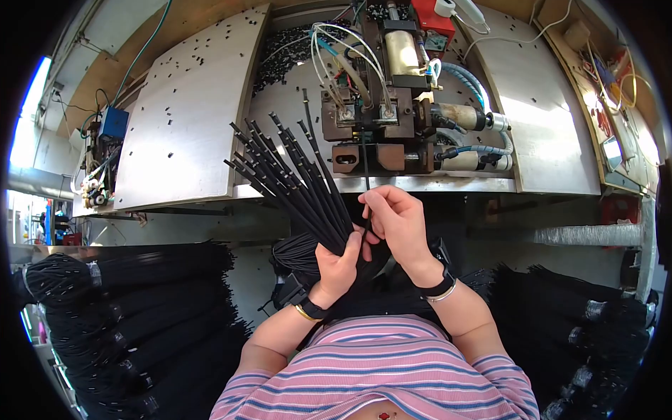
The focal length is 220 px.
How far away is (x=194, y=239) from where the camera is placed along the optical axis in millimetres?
1206

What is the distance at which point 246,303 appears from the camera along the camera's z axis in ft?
3.56

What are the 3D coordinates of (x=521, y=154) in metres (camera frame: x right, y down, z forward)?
(0.336, -0.103, 0.279)

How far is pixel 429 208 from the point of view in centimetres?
57.9

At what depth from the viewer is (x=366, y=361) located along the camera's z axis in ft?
0.70

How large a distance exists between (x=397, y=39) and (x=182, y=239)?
62.58 inches

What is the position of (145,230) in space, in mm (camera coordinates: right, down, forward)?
(-1516, 151, 1231)

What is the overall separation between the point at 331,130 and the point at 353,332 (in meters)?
0.33

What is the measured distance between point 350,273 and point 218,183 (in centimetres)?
27.1

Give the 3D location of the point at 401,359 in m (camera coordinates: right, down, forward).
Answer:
(0.077, 0.179, 0.206)

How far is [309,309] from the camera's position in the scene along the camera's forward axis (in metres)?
0.33

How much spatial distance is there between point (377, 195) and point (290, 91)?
36.6cm

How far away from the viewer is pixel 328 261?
30.3 centimetres

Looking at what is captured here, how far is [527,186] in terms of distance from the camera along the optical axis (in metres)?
0.27

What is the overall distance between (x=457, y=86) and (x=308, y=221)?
0.48m

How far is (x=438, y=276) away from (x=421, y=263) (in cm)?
3.8

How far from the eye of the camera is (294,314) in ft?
1.09

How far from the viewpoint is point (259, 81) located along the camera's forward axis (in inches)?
18.71
